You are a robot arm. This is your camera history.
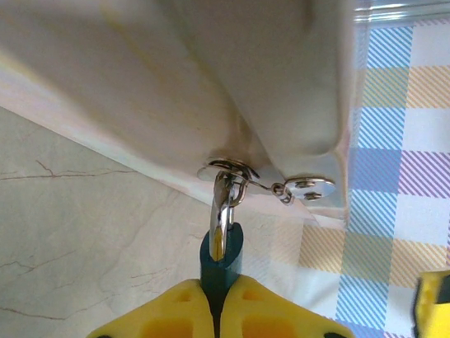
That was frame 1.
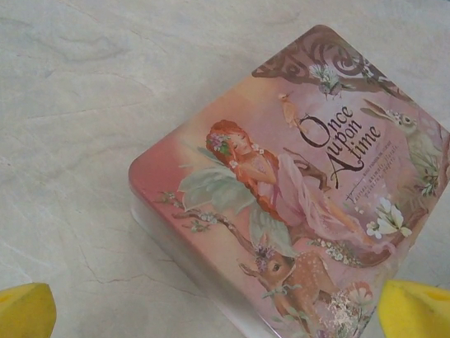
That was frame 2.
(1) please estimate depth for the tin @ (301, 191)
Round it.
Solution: 23 centimeters
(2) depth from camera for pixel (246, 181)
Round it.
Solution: 22 centimeters
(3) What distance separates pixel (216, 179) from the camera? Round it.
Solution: 22 centimeters
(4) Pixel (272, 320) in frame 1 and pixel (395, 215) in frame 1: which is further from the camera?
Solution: Pixel (395, 215) in frame 1
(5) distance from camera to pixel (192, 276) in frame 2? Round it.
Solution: 26 centimeters
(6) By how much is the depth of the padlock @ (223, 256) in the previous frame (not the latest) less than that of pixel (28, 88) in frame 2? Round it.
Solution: 21 centimeters
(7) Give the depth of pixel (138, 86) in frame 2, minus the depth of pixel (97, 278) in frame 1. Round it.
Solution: 21 centimeters
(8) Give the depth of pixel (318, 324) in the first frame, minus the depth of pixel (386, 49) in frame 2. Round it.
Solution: -40 centimeters
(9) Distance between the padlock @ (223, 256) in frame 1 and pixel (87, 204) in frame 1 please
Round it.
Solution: 6 centimeters
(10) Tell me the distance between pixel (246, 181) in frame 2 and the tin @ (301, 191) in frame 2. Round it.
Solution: 4 centimeters
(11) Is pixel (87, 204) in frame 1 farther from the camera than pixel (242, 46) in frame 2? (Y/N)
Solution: N
